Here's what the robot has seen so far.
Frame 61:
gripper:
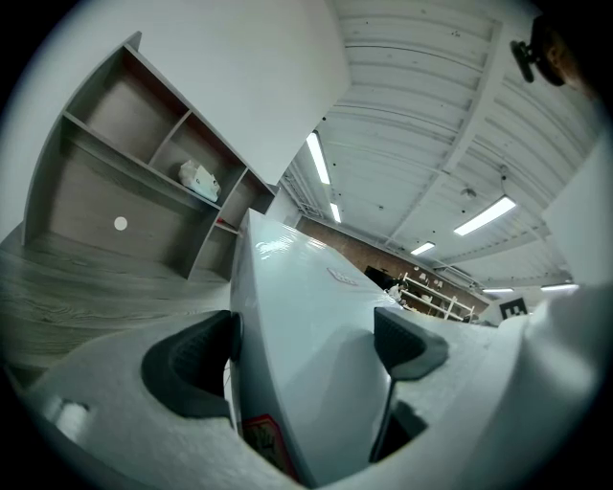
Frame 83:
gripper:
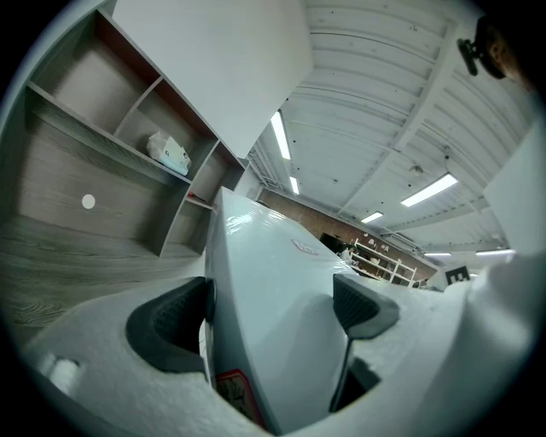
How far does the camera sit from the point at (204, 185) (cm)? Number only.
65
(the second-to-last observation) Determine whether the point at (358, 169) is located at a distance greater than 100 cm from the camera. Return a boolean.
True
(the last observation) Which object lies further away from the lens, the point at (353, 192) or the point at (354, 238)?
point at (354, 238)
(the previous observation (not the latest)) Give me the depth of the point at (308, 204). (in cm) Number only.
516
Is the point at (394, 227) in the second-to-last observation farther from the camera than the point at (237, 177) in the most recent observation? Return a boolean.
True
